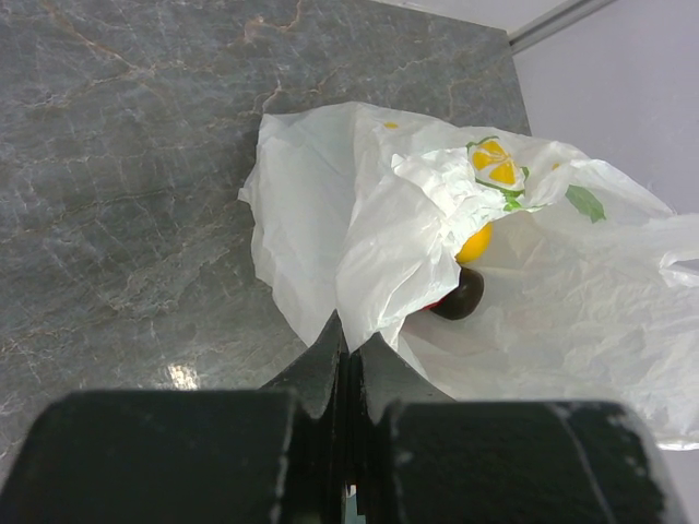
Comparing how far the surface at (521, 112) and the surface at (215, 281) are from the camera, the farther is the surface at (521, 112).
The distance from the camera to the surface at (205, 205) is 34.6 cm.
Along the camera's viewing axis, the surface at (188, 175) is 34.0 cm out.
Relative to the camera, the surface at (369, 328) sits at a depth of 11.6 cm.
